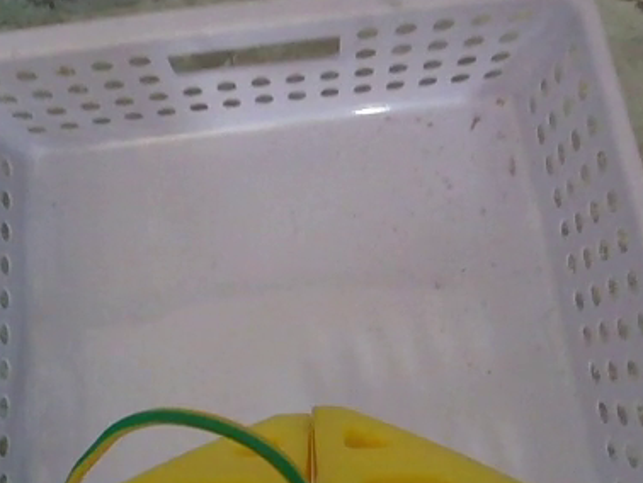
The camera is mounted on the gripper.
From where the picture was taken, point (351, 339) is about 11.5 in away.
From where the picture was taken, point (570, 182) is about 10.5 in away.
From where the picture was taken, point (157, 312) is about 11.6 in away.
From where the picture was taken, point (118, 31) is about 9.4 in away.
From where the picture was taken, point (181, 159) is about 12.1 in away.
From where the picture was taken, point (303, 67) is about 10.7 in away.
